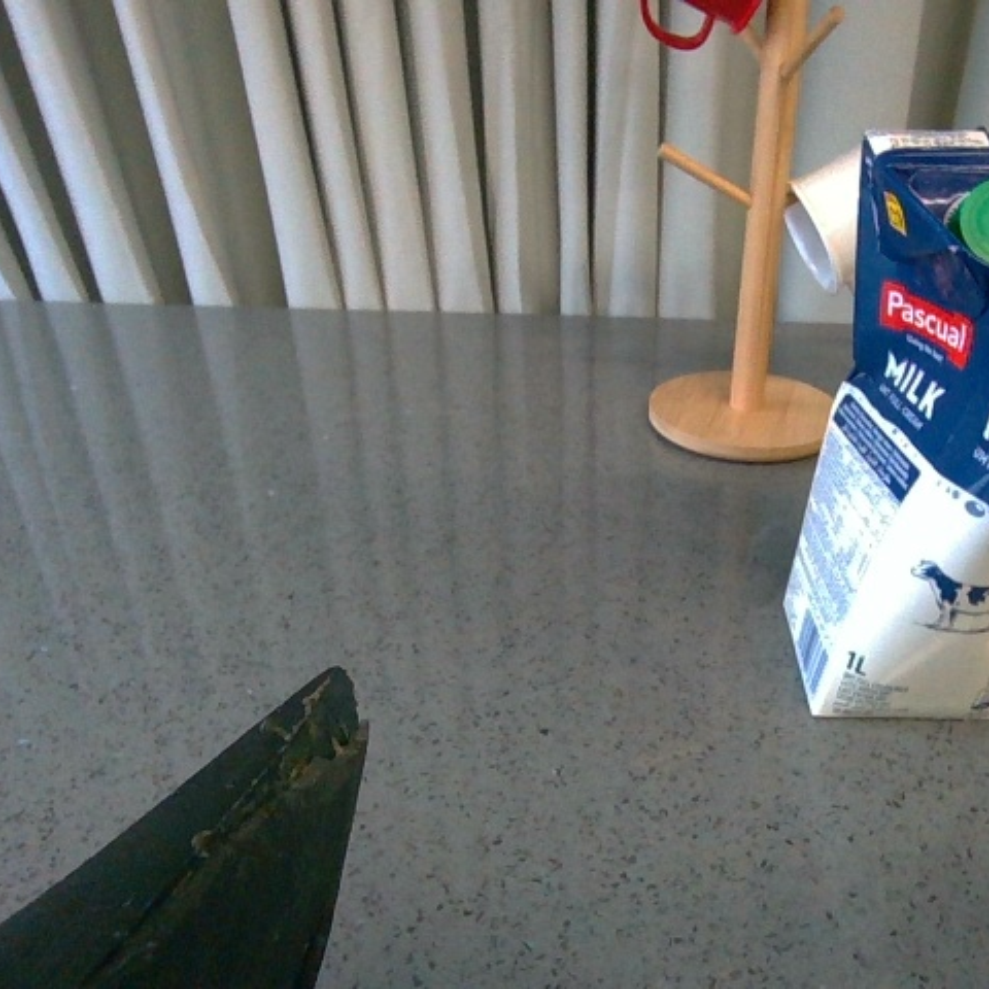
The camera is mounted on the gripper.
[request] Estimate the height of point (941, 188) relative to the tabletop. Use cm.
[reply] 18 centimeters.
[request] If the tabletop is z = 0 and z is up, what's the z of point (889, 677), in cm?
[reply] 3 centimeters.
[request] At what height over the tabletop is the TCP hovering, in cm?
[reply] 15 centimeters.
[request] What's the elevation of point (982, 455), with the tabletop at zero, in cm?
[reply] 12 centimeters.
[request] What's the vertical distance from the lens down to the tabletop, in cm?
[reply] 22 centimeters.
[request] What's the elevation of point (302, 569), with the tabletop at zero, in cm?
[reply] 0 centimeters.
